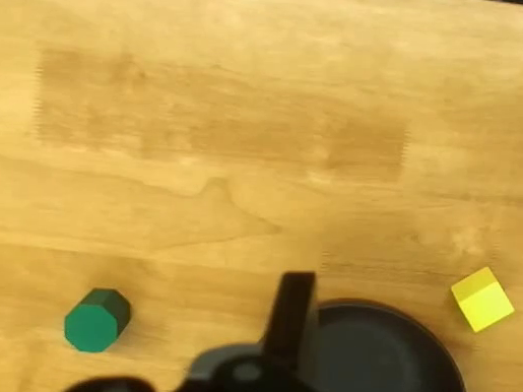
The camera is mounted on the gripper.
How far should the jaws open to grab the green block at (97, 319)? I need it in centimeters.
Approx. 4.8 centimeters

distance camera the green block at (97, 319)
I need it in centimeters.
Approx. 53.8 centimeters

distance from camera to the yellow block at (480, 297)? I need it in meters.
Approx. 0.558 meters

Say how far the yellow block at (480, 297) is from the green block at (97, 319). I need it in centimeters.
Approx. 28.0 centimeters

